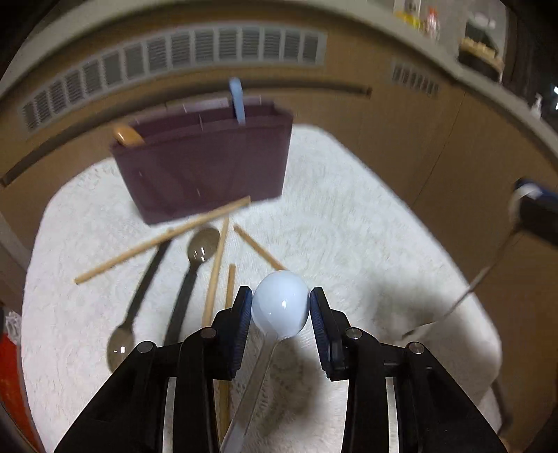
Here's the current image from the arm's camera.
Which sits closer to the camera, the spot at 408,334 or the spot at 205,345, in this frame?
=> spot at 205,345
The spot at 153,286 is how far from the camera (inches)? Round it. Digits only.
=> 7
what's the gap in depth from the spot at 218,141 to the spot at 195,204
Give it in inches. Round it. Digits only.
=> 2
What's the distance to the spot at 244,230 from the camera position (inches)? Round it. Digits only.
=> 9
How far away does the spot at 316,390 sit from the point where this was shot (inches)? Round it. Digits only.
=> 5
